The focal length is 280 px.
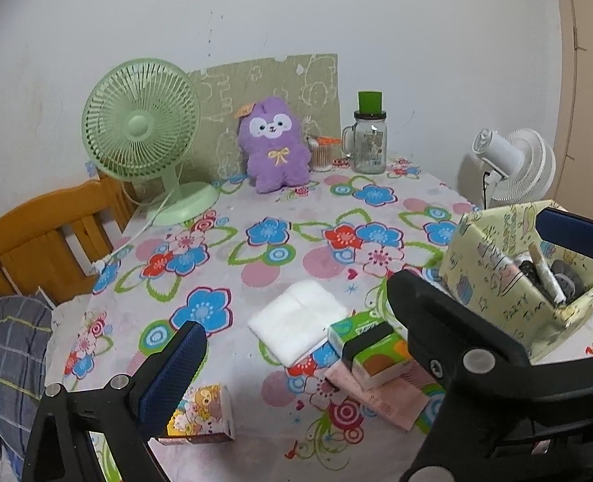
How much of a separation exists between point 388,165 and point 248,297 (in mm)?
492

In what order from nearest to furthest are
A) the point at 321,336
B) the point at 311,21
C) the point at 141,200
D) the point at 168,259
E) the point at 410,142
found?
the point at 321,336 → the point at 168,259 → the point at 311,21 → the point at 141,200 → the point at 410,142

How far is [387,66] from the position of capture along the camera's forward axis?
0.59 meters

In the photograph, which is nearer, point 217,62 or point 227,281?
point 227,281

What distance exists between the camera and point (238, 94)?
577mm

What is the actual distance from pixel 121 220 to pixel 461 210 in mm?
781

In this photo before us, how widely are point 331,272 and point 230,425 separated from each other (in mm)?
223

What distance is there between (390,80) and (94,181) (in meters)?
0.81

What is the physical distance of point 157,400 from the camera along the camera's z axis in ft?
0.23

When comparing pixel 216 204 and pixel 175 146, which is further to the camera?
pixel 216 204

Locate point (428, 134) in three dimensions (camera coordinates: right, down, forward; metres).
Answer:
(0.392, -0.324, 0.724)

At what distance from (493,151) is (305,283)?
2.274 ft

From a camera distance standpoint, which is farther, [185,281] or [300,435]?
[185,281]

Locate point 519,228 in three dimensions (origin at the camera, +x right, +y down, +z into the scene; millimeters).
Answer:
(284, -17, 270)

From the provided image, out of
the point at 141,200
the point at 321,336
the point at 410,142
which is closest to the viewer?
the point at 321,336

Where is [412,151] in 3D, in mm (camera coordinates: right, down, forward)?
(342, -271, 744)

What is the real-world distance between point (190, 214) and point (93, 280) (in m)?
0.49

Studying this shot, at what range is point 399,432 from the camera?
0.18m

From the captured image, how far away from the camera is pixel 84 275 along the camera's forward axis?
2.272 ft

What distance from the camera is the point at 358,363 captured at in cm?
20.8

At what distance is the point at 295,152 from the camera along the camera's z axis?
55.8cm

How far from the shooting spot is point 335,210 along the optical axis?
479 mm

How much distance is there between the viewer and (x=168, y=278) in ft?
1.24
